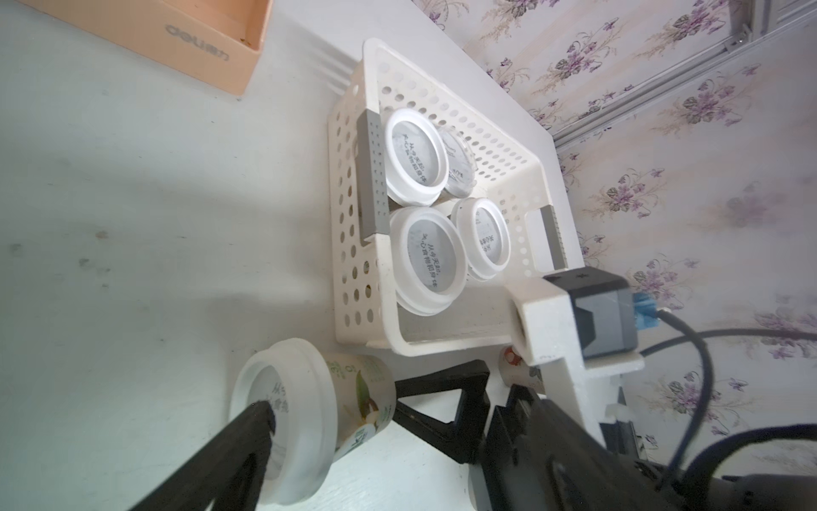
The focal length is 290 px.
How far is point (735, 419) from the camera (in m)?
0.56
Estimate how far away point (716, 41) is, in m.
0.60
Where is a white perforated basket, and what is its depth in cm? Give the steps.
Location: (389, 84)
Opposite edges: (442, 85), (451, 350)
Span in the image = sqrt((451 - 442)^2 + (350 - 85)^2) = 265 px
Physical span: about 21.8 cm
Depth = focal length * physical span / span in the image = 290 * 21.8 / 265 = 23.9 cm
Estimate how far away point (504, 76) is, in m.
0.63
